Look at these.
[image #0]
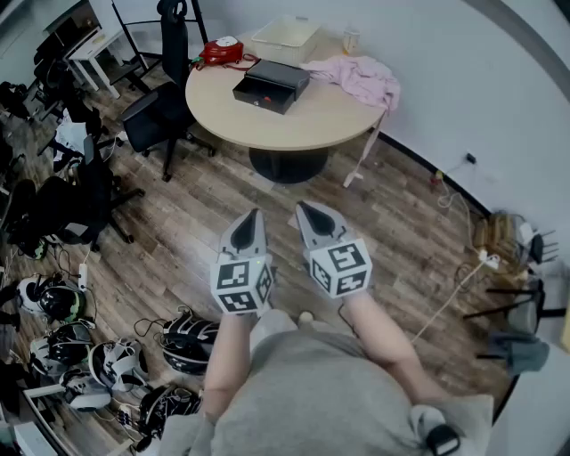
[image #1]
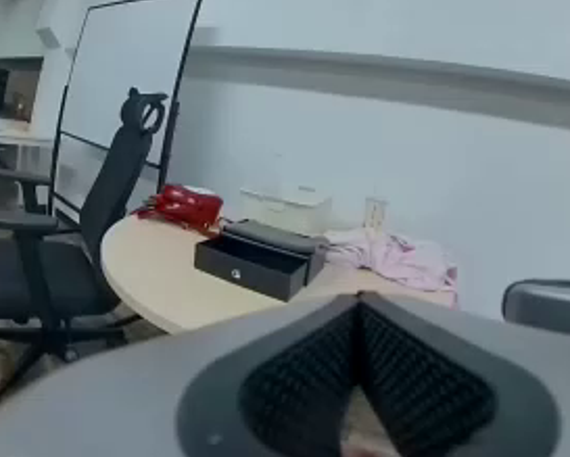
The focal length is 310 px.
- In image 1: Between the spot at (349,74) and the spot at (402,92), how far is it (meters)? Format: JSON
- {"estimate_m": 0.27}
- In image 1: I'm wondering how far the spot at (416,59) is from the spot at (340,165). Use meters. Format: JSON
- {"estimate_m": 0.58}
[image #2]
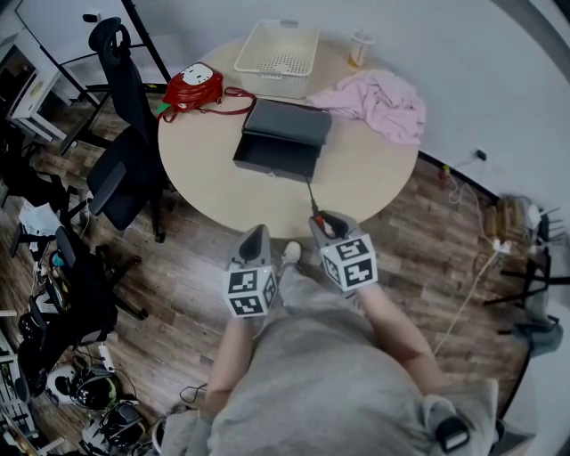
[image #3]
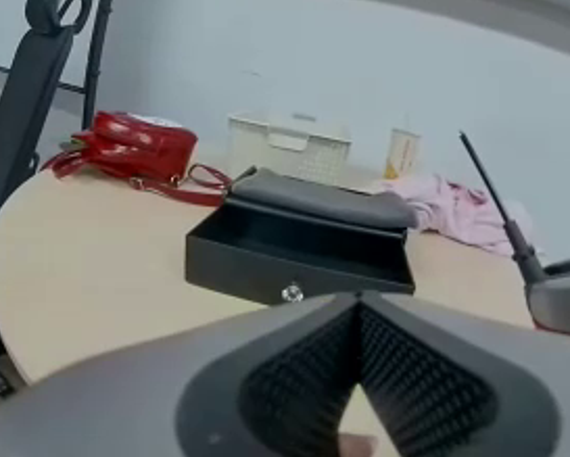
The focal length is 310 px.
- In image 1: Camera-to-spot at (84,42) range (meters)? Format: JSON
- {"estimate_m": 1.82}
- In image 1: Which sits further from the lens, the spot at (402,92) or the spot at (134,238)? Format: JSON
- {"estimate": "spot at (402,92)"}
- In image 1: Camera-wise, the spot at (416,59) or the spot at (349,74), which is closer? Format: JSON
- {"estimate": "spot at (416,59)"}
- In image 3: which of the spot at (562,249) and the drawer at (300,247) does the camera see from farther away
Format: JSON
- {"estimate": "spot at (562,249)"}
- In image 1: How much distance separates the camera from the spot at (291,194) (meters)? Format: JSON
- {"estimate_m": 1.28}
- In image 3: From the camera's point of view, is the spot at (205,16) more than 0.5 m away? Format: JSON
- {"estimate": true}
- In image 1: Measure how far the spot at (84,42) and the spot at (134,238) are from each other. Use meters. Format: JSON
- {"estimate_m": 1.89}
